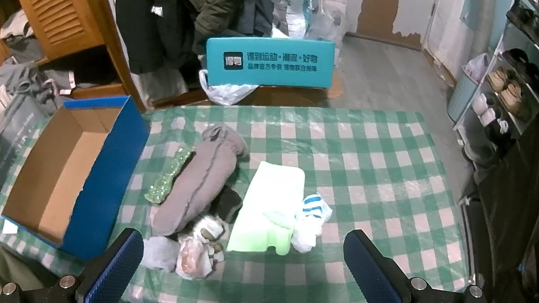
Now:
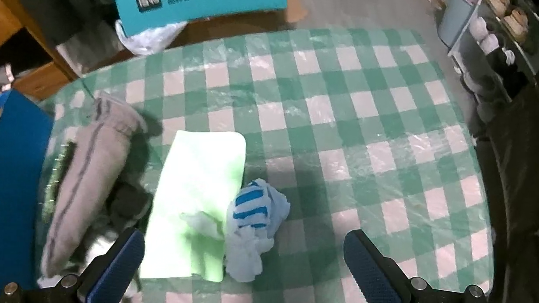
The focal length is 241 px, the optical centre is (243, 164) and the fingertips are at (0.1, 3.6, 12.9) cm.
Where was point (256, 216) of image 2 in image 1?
[316, 211]
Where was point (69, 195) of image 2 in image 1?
[200, 182]
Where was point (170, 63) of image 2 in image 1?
[257, 116]
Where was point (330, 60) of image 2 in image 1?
[360, 131]
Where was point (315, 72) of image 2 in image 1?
[350, 137]
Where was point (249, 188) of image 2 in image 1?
[312, 195]
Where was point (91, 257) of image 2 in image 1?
[198, 229]
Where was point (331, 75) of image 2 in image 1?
[359, 141]
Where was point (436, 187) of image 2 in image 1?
[421, 213]
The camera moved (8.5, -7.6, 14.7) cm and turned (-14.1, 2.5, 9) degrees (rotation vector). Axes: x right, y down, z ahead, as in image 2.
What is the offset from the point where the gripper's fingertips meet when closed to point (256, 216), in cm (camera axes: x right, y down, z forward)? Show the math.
Same point in image 1: (316, 211)
Lens distortion: small
Corrected for the turn = (316, 211) rotated by (14.1, -2.5, -9) degrees = (306, 140)
Parallax in y = 140 - 216 = -76 px
Pixels from centre = 140 - 164 = -24 px
Depth = (focal length × move down - pixels from centre × move ahead) / parallax = (241 × (-7.6) - (-24) × 14.7) / (-76) = (-1831.6 - (-352.8)) / (-76) = -1478.8 / (-76) = 19.5 cm
Right of the camera = (x - centre x) × depth / focal length = (256 - 243) × 19.5 / 241 = 1.1 cm
Down from the camera = (y - centre y) × depth / focal length = (216 - 164) × 19.5 / 241 = 4.2 cm
Offset = (right, down, depth) - fingertips = (1.1, 4.2, 19.5) - (0.1, 3.6, 12.9) = (1.0, 0.6, 6.6) cm
Would closing now pinch that exact spot? no
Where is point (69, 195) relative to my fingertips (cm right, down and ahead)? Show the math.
Same point in image 1: (200, 182)
Lens distortion: too large to triangulate
Depth by eye ≈ 18.5 cm
Right of the camera ≈ -16.7 cm
Down from the camera ≈ 3.1 cm
Offset = (right, down, depth) - fingertips = (-16.7, 3.1, 18.5) - (0.1, 3.6, 12.9) = (-16.8, -0.5, 5.6) cm
Would closing now pinch that exact spot? no
